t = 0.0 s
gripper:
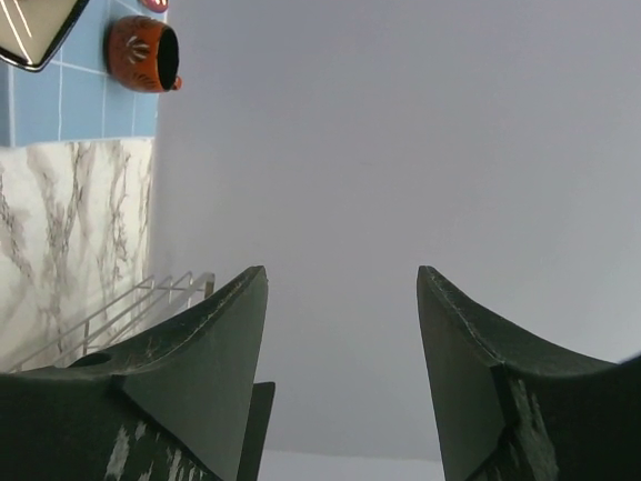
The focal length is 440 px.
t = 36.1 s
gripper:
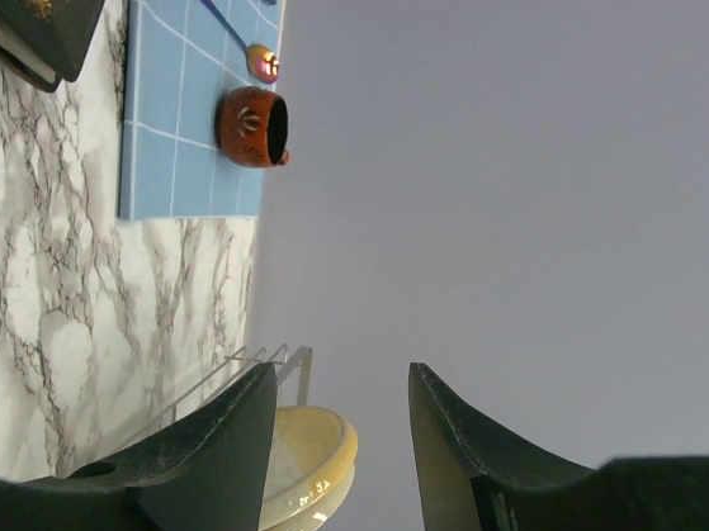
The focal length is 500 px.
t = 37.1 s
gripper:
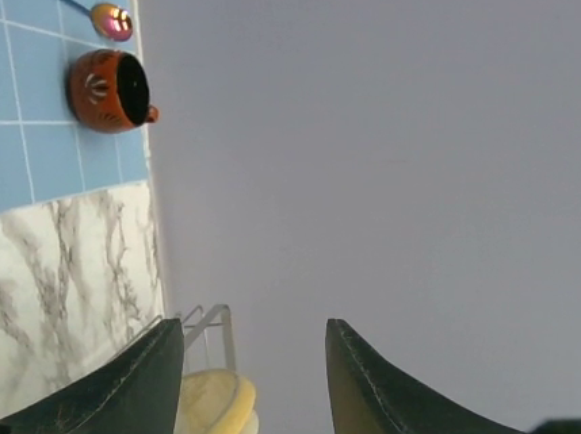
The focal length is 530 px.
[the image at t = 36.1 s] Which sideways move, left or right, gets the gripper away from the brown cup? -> Right
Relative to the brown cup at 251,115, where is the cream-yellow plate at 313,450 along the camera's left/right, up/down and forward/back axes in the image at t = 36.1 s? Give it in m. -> Right 0.07 m / down 0.31 m / back 0.10 m
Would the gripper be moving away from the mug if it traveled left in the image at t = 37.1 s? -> No
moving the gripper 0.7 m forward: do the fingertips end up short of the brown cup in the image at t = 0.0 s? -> No
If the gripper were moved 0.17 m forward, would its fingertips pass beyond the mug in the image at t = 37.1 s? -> No
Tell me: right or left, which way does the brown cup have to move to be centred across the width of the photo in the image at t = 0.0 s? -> Right
